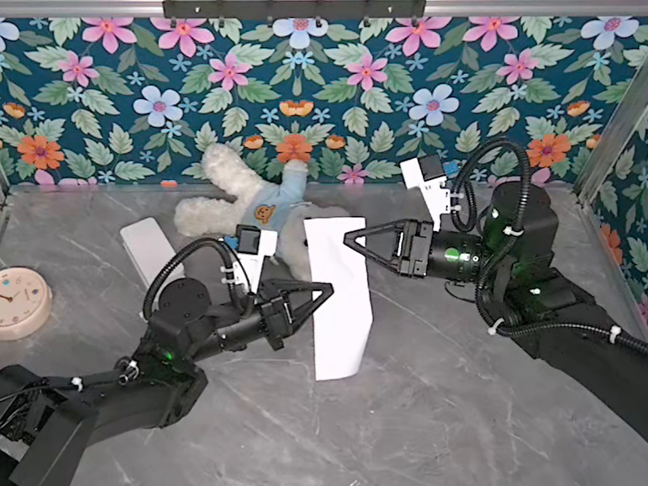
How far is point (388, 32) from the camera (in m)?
1.01
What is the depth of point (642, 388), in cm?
51.1
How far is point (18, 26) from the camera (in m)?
0.99
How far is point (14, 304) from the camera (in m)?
1.03
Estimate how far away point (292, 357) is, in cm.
98.8
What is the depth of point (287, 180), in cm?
109.7
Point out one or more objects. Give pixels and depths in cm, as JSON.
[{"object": "beige round clock", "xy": [7, 303], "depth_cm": 102.3}, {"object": "black hook rail", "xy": [219, 8], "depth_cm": 93.5}]
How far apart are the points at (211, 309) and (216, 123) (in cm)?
56.3
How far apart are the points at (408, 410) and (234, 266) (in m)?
0.40
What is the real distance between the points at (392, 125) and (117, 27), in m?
0.52
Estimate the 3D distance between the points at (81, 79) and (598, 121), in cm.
94.5
